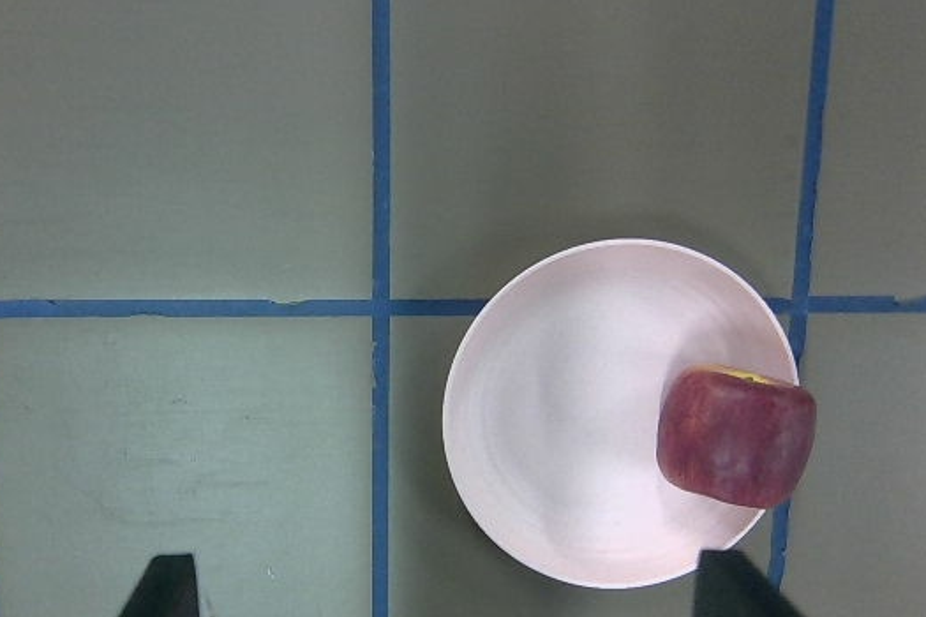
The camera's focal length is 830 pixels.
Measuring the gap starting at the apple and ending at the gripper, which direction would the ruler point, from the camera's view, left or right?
left
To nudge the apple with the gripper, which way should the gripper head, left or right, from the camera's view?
right
